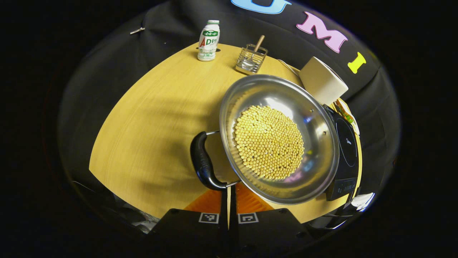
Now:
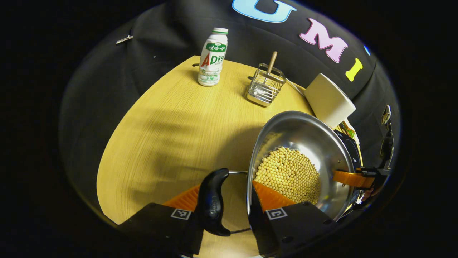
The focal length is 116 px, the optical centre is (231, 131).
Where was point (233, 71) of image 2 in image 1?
[230, 52]
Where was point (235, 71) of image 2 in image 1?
[232, 52]
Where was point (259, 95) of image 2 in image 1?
[246, 67]
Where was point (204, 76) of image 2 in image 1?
[201, 53]
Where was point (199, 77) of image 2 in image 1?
[198, 54]
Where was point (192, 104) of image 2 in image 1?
[190, 72]
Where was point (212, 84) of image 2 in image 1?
[208, 60]
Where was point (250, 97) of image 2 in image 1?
[238, 68]
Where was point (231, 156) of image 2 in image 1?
[211, 103]
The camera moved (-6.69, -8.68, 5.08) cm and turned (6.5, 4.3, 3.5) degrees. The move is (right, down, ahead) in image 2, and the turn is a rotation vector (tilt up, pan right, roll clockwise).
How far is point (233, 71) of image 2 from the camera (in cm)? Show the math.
Match in image 1: (230, 52)
Lens distortion: too large to triangulate
Depth ~ 40.1 cm
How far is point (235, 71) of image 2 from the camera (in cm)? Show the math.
Match in image 1: (232, 52)
Lens distortion: too large to triangulate
Depth ~ 40.2 cm
